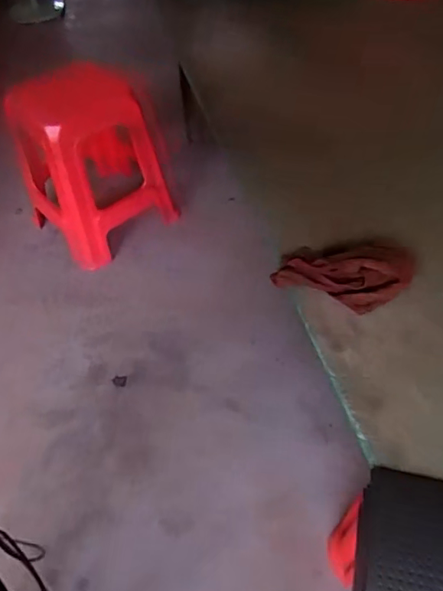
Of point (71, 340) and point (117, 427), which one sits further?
point (71, 340)

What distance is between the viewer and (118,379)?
1.30 m

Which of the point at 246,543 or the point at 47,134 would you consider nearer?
the point at 246,543

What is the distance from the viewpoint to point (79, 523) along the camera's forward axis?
1.08 m

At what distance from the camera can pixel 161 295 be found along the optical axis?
4.827 ft

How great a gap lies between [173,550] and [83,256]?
2.715ft

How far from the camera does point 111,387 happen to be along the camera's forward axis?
129.2 centimetres

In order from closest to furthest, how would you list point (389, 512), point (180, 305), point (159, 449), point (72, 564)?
point (389, 512), point (72, 564), point (159, 449), point (180, 305)

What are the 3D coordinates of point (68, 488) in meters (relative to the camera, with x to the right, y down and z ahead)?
(-0.334, 0.422, 1.129)

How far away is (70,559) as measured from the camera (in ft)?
3.40

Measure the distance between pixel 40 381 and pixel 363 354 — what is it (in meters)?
0.93

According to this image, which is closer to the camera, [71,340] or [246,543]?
[246,543]

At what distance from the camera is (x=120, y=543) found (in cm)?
105.5

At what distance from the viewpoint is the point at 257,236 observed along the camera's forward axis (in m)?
1.51

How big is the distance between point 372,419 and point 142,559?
0.67m

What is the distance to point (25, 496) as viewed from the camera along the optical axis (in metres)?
1.12

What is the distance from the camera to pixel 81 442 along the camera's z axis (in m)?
1.20

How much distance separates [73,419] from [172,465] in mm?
273

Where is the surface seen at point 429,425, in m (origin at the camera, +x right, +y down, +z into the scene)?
(0.236, 0.147, 0.591)

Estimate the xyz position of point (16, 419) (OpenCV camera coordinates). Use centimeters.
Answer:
(-49.5, 29.8, 124.4)

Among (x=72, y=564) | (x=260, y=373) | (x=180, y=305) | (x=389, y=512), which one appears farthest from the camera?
(x=180, y=305)

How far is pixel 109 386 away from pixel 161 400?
5.49 inches

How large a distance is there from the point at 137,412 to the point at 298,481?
407mm
